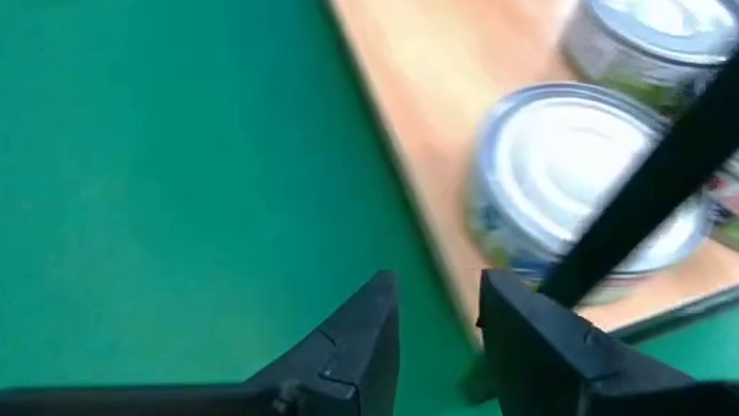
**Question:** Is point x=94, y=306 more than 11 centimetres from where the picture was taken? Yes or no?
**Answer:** Yes

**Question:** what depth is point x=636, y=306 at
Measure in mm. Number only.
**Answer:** 174

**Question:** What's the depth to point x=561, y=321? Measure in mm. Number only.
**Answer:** 75

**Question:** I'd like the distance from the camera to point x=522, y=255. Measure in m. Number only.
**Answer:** 0.159

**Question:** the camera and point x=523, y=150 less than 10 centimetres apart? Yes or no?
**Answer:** No

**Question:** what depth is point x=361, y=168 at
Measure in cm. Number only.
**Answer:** 25.9

